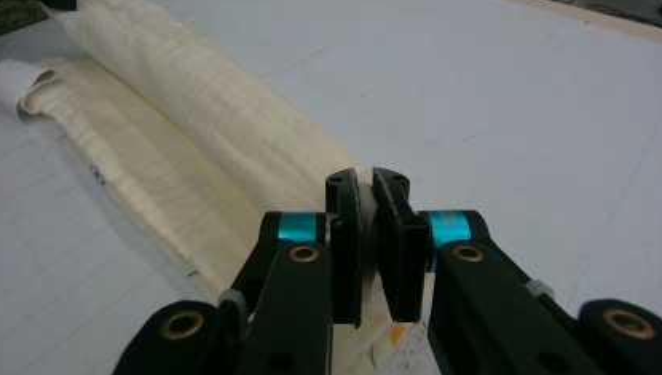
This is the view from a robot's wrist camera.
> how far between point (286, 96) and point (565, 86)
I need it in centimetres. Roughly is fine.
~18 cm
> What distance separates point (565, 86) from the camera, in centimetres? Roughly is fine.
~22 cm
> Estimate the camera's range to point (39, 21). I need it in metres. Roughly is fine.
~0.31 m
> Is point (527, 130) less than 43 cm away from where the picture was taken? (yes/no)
Yes
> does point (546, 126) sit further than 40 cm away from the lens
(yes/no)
No
